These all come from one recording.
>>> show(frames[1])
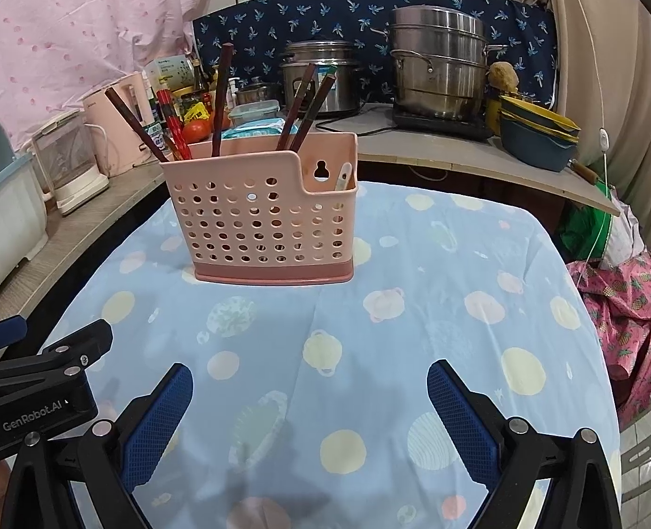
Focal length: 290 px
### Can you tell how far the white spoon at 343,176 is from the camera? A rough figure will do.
Roughly 297mm

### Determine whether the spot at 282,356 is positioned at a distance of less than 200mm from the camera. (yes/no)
No

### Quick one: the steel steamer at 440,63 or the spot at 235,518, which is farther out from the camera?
The steel steamer at 440,63

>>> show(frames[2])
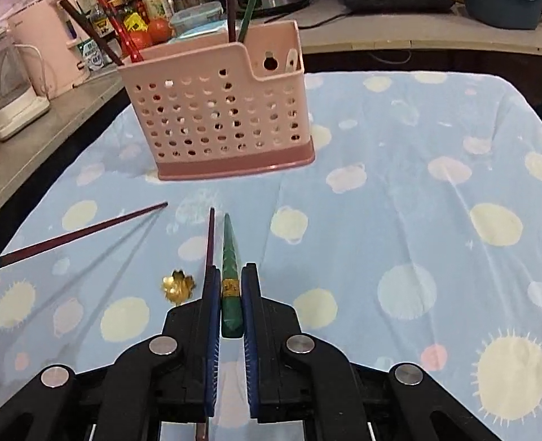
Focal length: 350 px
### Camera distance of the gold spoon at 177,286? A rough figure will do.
Roughly 280mm

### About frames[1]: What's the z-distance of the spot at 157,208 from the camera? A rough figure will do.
Roughly 530mm

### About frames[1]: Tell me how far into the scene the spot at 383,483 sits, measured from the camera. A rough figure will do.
Roughly 159mm

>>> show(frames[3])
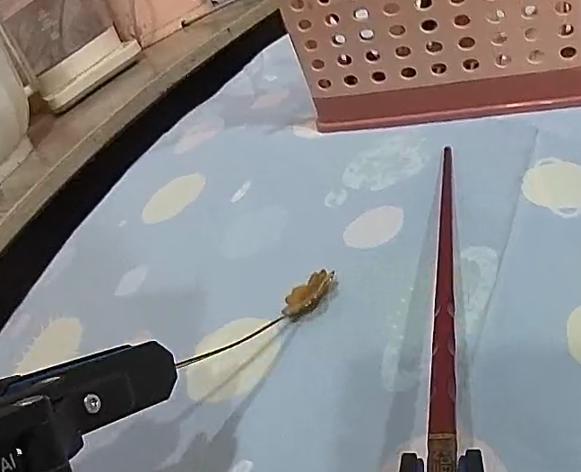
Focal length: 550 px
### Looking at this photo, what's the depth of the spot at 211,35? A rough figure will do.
Roughly 618mm

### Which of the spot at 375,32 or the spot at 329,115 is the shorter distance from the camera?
The spot at 375,32

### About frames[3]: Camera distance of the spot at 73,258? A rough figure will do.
Roughly 401mm

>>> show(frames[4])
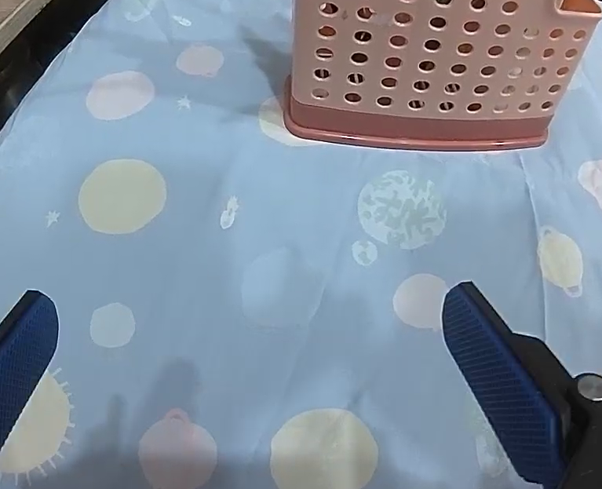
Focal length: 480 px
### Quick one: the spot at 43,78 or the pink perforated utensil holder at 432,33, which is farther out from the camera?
The spot at 43,78

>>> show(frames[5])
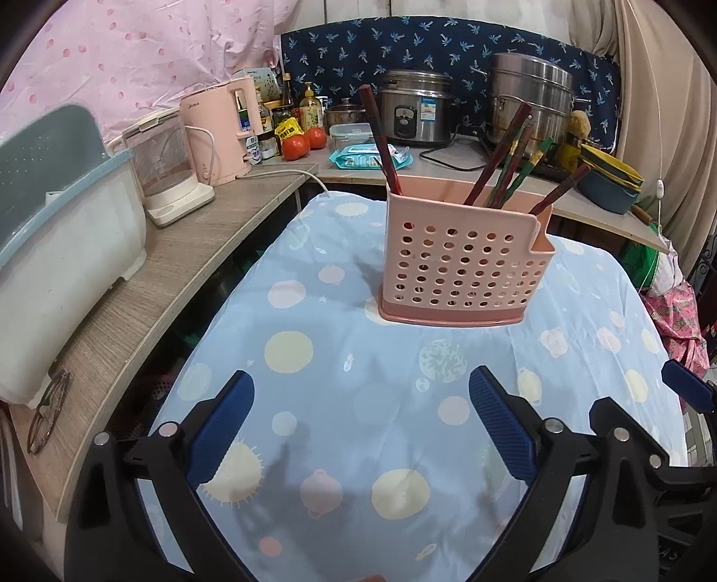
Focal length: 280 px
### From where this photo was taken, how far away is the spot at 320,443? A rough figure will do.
Roughly 211mm

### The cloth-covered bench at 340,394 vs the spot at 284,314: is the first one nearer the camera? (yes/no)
Yes

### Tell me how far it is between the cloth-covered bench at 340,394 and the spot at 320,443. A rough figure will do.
Roughly 52mm

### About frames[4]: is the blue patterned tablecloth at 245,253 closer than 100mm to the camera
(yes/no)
No

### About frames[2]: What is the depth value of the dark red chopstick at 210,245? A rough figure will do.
Roughly 316mm

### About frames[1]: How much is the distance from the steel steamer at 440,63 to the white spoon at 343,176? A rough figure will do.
Roughly 553mm

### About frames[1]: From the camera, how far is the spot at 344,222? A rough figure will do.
Roughly 275mm

